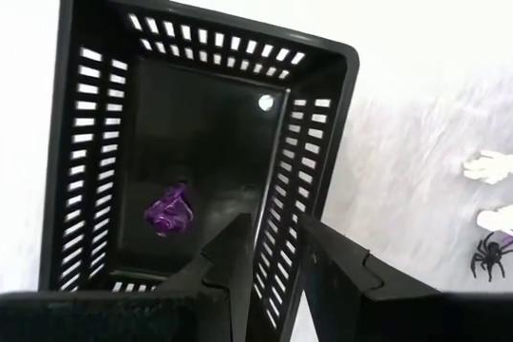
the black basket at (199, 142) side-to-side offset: 1.5 inches left.
